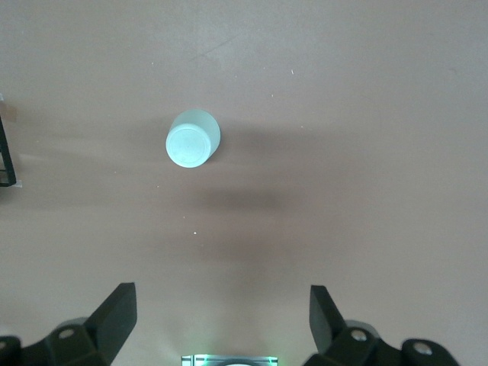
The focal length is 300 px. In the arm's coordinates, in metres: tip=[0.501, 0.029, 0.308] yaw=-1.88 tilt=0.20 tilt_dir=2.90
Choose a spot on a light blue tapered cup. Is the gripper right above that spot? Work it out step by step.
Light blue tapered cup: at (194, 136)
Where the gripper would land: (233, 160)
Error right in the image ≈ -0.046 m
Error up in the image ≈ 0.051 m
Image right, in the arm's axes = (cos(yaw), sin(yaw)) = (cos(-1.88), sin(-1.88)) = (-0.304, -0.953)
Image up, in the arm's axes = (-sin(yaw), cos(yaw)) = (0.953, -0.304)
Move = error right * image right + error up * image up = -0.046 * (-0.304, -0.953) + 0.051 * (0.953, -0.304) = (0.063, 0.028) m
Goal = tip + move = (0.501, 0.029) + (0.063, 0.028) = (0.564, 0.057) m
Distance to move = sqrt(0.063^2 + 0.028^2) = 0.069 m
Lined up (within 0.02 m)? 0.069 >= 0.02, so no
